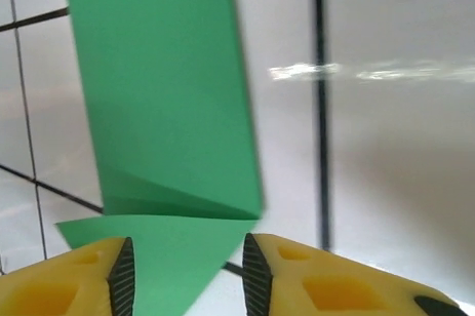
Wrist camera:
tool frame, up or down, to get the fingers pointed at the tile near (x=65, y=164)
down
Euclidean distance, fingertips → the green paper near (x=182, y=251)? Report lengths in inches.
2.7
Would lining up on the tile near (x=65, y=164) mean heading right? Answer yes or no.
No
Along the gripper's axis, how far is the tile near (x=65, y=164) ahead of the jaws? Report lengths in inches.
4.7
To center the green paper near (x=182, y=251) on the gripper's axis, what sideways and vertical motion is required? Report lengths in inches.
0.1 left; 2.0 down
